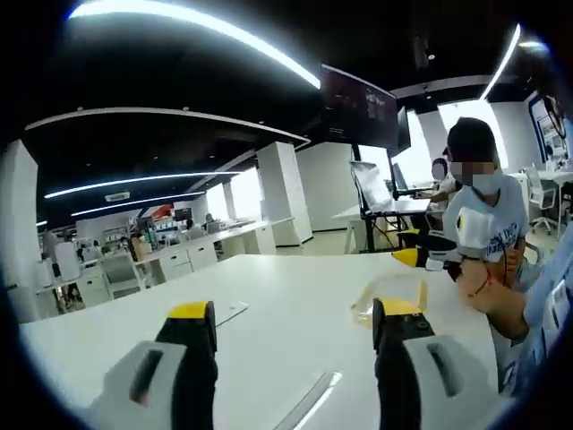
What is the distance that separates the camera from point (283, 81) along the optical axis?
2.439 m

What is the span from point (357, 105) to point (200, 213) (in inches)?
234.65

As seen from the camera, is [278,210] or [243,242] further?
[278,210]

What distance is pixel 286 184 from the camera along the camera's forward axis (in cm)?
451.2

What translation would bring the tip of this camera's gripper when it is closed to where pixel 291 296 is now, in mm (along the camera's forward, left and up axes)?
(376, -2, -185)

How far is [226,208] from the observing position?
5.635m

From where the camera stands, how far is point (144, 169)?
3.384m

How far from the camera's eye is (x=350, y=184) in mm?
4564

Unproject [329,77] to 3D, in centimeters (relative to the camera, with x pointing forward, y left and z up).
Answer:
(63.3, -16.1, 57.4)

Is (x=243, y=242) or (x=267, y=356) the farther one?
(x=243, y=242)

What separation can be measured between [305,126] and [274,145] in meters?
0.908

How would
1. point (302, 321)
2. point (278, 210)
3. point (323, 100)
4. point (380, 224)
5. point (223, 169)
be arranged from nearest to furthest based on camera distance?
point (302, 321) < point (323, 100) < point (380, 224) < point (278, 210) < point (223, 169)

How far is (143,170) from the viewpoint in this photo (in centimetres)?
339.4

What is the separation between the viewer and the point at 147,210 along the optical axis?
192.30 inches

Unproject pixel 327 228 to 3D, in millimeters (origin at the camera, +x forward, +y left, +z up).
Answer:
(5077, -969, -408)

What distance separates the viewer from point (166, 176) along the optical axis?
421.3 cm

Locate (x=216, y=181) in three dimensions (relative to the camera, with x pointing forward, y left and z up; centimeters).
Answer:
(570.8, 243.5, 104.7)

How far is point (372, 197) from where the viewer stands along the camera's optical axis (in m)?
0.809

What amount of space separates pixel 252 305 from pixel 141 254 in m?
2.237

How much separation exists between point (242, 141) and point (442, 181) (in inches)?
160.52

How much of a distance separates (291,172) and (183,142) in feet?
8.848

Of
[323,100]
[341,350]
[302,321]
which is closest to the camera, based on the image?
[341,350]

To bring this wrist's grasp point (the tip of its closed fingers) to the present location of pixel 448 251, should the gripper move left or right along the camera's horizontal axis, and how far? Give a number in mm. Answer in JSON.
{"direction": "right", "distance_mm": 269}

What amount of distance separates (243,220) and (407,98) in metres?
5.639

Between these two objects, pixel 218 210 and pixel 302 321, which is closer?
pixel 302 321

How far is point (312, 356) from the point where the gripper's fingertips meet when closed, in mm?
232

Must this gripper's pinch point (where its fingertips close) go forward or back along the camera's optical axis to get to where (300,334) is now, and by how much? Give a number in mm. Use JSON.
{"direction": "forward", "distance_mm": 198}
